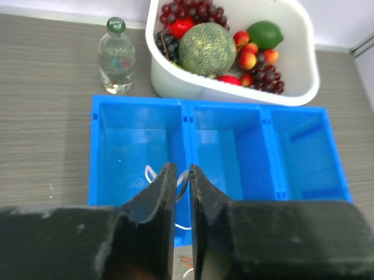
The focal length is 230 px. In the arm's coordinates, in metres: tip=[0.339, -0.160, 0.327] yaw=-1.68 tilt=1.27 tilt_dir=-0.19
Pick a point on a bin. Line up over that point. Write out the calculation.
Bin: pixel (187, 104)
Spot straight below the gripper: (141, 210)
Offset right in the image ≈ 0.055 m
Offset up in the image ≈ 0.164 m
Image right, in the arm's axes = (cos(yaw), sin(yaw)) = (cos(-1.68), sin(-1.68)) = (-0.109, -0.994)
Image up, in the arm's axes = (-sin(yaw), cos(yaw)) = (0.994, -0.109)
Move = offset right × image right + offset up × image up = 0.055 × (-0.109, -0.994) + 0.164 × (0.994, -0.109) = (0.157, -0.073) m
New position = tip + move = (0.339, -0.160) + (0.157, -0.073) = (0.496, -0.233) m
Distance to move = √(0.157² + (-0.073)²) = 0.173 m
Lined up before the move (within 0.02 m)? 0.173 ≥ 0.02, so no
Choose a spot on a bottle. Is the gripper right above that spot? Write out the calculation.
Bottle: pixel (116, 58)
Spot straight below the gripper: (141, 210)
Offset right in the image ≈ -0.069 m
Offset up in the image ≈ 0.232 m
Image right, in the arm's axes = (cos(yaw), sin(yaw)) = (cos(-1.68), sin(-1.68)) = (-0.109, -0.994)
Image up, in the arm's axes = (-sin(yaw), cos(yaw)) = (0.994, -0.109)
Move = offset right × image right + offset up × image up = -0.069 × (-0.109, -0.994) + 0.232 × (0.994, -0.109) = (0.238, 0.043) m
New position = tip + move = (0.339, -0.160) + (0.238, 0.043) = (0.577, -0.117) m
Distance to move = √(0.238² + 0.043²) = 0.242 m
Lined up (within 0.02 m)? 0.242 ≥ 0.02, so no
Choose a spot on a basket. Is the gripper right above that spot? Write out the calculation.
Basket: pixel (304, 87)
Spot straight below the gripper: (141, 210)
Offset right in the image ≈ 0.295 m
Offset up in the image ≈ 0.230 m
Image right, in the arm's axes = (cos(yaw), sin(yaw)) = (cos(-1.68), sin(-1.68)) = (-0.109, -0.994)
Image up, in the arm's axes = (-sin(yaw), cos(yaw)) = (0.994, -0.109)
Move = offset right × image right + offset up × image up = 0.295 × (-0.109, -0.994) + 0.230 × (0.994, -0.109) = (0.196, -0.318) m
New position = tip + move = (0.339, -0.160) + (0.196, -0.318) = (0.535, -0.478) m
Distance to move = √(0.196² + (-0.318)²) = 0.374 m
Lined up (within 0.02 m)? 0.374 ≥ 0.02, so no
